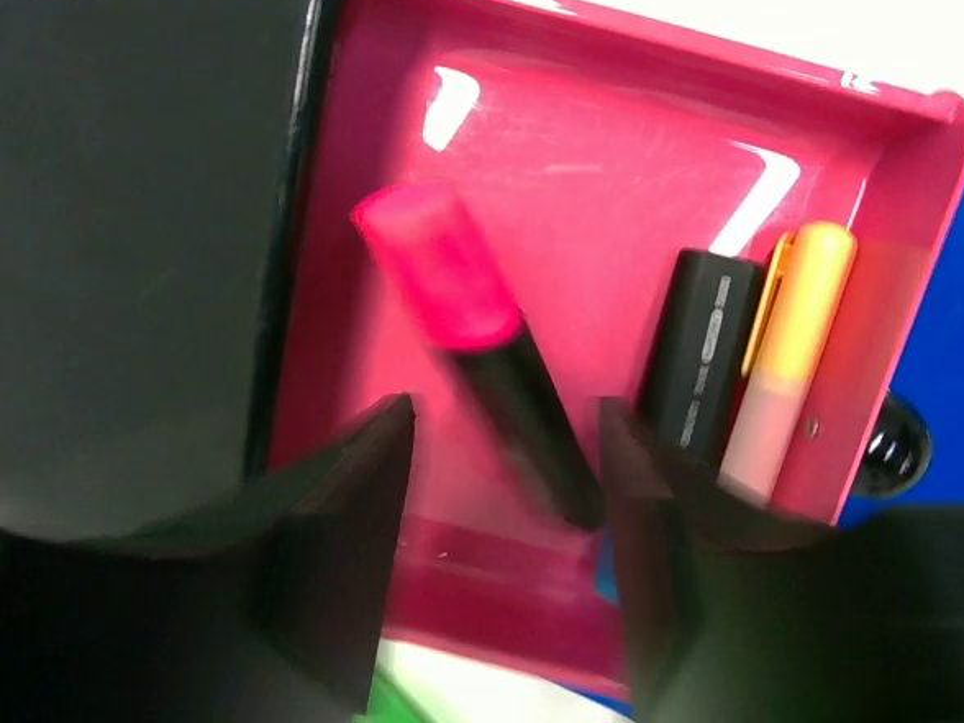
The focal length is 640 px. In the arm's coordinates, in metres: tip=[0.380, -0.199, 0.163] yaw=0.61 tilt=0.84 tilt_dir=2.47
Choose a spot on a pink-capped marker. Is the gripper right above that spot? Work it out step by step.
Pink-capped marker: at (476, 348)
Spot straight below the gripper: (513, 403)
Offset right in the image ≈ -0.005 m
Offset up in the image ≈ 0.015 m
Image right, in the arm's axes = (cos(yaw), sin(yaw)) = (cos(0.61), sin(0.61)) = (0.820, 0.573)
Image up, in the arm's axes = (-sin(yaw), cos(yaw)) = (-0.573, 0.820)
Move = offset right × image right + offset up × image up = -0.005 × (0.820, 0.573) + 0.015 × (-0.573, 0.820) = (-0.013, 0.009) m
Goal = tip + move = (0.380, -0.199) + (-0.013, 0.009) = (0.367, -0.190) m
Length of the move = √((-0.013)² + 0.009²) = 0.016 m
Lined up (within 0.02 m)? 0.016 < 0.02, so yes
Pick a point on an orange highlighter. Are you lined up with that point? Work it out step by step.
Orange highlighter: at (795, 348)
Spot straight below the gripper: (513, 403)
Offset right in the image ≈ 0.066 m
Offset up in the image ≈ 0.012 m
Image right, in the arm's axes = (cos(yaw), sin(yaw)) = (cos(0.61), sin(0.61)) = (0.820, 0.573)
Image up, in the arm's axes = (-sin(yaw), cos(yaw)) = (-0.573, 0.820)
Move = offset right × image right + offset up × image up = 0.066 × (0.820, 0.573) + 0.012 × (-0.573, 0.820) = (0.047, 0.048) m
Goal = tip + move = (0.380, -0.199) + (0.047, 0.048) = (0.427, -0.151) m
Length of the move = √(0.047² + 0.048²) = 0.067 m
Lined up (within 0.02 m)? 0.067 ≥ 0.02, so no
